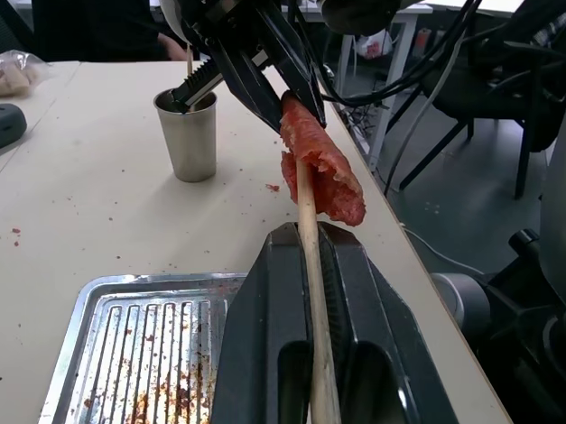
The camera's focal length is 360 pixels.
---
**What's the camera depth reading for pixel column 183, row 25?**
Around 19.9 cm

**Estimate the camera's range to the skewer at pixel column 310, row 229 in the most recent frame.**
Around 8.9 cm

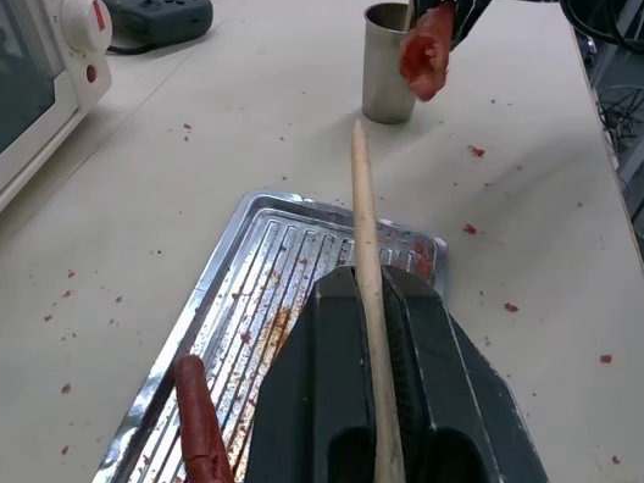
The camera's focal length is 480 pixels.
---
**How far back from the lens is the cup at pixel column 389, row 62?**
Around 38.5 cm

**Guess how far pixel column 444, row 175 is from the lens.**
Around 37.5 cm

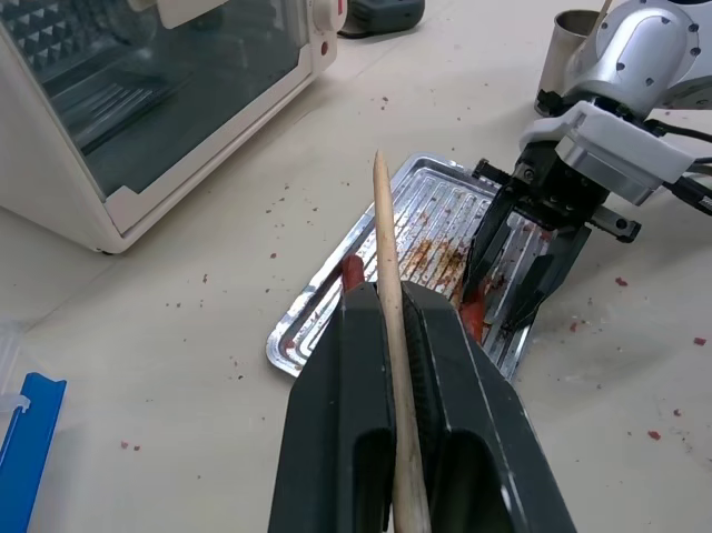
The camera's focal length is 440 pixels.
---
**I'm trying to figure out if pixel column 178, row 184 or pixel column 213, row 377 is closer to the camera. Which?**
Pixel column 213, row 377

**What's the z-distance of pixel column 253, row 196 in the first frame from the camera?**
Around 36.5 cm

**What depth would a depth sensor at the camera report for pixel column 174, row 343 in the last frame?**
Around 28.0 cm

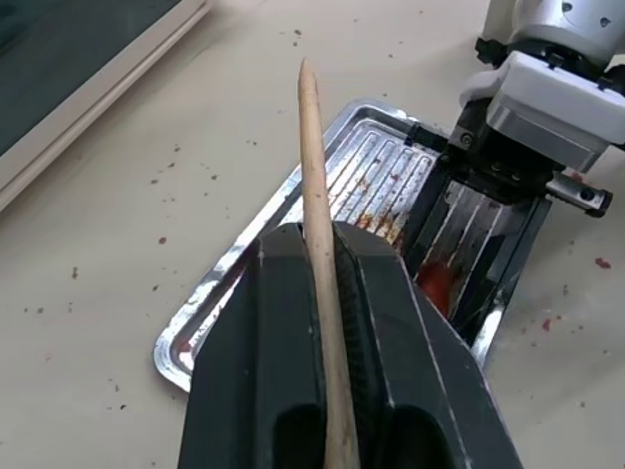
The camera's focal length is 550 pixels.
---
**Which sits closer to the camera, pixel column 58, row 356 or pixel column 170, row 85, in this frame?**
Pixel column 58, row 356

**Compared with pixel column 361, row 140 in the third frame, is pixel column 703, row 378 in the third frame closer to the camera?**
Yes

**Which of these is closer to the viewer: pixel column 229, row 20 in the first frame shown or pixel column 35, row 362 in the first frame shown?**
Pixel column 229, row 20 in the first frame shown

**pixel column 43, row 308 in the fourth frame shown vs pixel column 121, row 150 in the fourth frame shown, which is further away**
Pixel column 121, row 150 in the fourth frame shown

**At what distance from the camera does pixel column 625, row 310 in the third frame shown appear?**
Around 28.5 cm

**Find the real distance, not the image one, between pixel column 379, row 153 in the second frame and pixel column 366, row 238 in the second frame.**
Around 30.3 cm

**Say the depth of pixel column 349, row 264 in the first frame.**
Around 7.2 cm

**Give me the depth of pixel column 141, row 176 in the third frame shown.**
Around 29.0 cm

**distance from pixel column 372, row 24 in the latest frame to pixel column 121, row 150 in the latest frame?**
Around 24.3 cm

